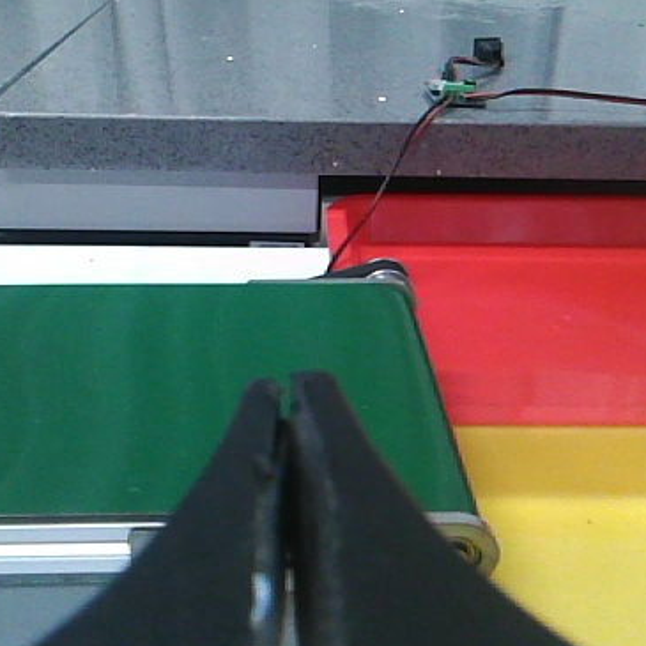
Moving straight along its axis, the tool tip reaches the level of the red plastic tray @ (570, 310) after 370 millimetres.
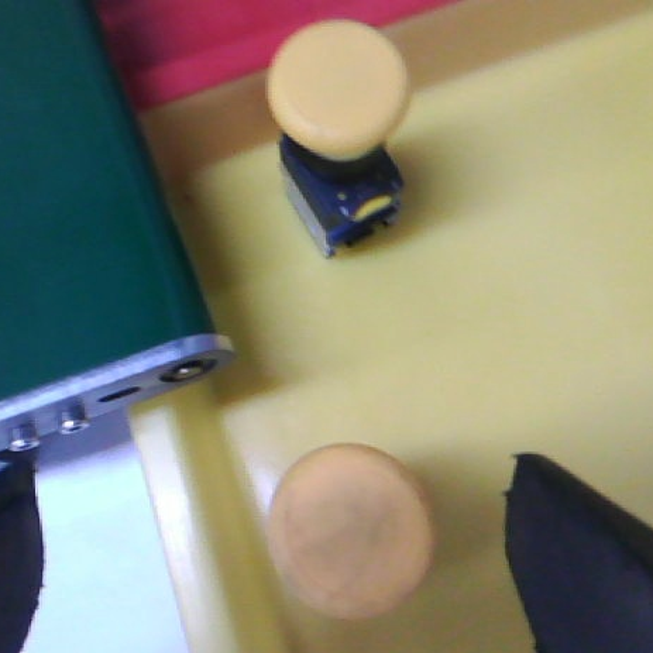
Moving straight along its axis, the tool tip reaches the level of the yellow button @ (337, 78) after 99 millimetres.
